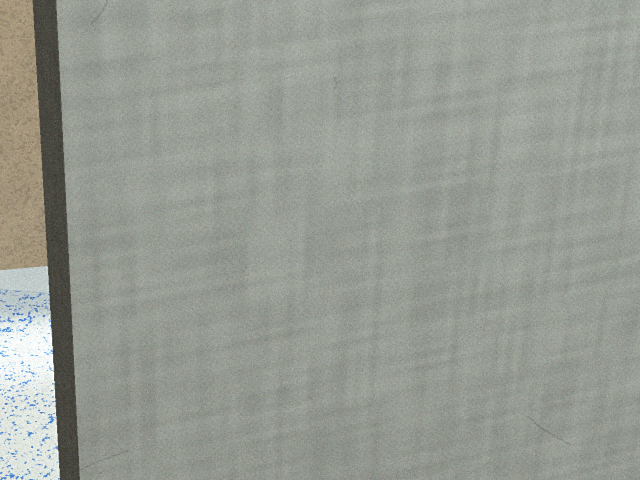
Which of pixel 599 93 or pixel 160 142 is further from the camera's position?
pixel 599 93

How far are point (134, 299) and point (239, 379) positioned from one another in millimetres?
35

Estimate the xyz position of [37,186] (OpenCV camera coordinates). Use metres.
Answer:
(-0.129, -0.024, 0.786)

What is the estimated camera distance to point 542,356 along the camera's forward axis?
0.416m

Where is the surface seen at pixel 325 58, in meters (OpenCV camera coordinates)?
(0.001, -0.037, 0.351)

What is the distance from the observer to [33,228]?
0.797m

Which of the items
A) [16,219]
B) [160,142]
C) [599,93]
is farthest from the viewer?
[16,219]

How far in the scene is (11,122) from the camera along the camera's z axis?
2.517 ft

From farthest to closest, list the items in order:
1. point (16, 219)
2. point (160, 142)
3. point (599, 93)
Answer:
point (16, 219) > point (599, 93) > point (160, 142)

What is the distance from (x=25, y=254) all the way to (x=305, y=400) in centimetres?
43.1

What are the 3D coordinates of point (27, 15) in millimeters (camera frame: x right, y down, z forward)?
(-126, -97, 743)

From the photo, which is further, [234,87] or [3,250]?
[3,250]

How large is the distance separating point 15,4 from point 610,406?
394 millimetres

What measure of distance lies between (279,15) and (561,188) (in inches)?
3.42

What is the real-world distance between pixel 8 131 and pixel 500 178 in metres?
0.426

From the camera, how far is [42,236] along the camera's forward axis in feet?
2.626

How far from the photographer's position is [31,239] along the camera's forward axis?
2.624 feet

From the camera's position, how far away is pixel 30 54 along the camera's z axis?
29.63 inches

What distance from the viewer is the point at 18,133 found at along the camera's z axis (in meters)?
0.771

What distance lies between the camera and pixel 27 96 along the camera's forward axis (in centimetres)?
76.2

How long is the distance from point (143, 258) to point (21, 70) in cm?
41.6

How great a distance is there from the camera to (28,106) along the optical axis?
0.765 m
